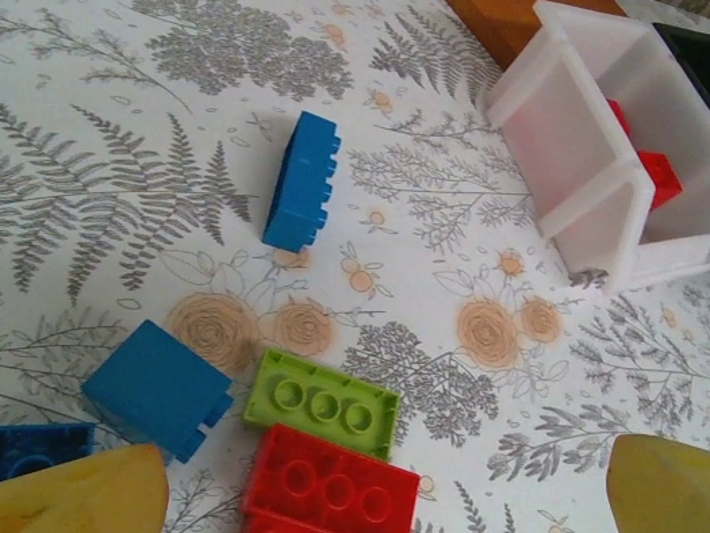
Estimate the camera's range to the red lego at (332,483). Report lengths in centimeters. 20 cm.
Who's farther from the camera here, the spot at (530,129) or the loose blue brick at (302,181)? That's the spot at (530,129).
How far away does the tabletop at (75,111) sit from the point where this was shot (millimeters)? It's roughly 254 mm from the lens.
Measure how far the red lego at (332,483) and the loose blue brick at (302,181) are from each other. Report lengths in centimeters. I get 13 cm.
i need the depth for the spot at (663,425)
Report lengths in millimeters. 309 mm or so.
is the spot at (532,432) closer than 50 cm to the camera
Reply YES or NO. YES
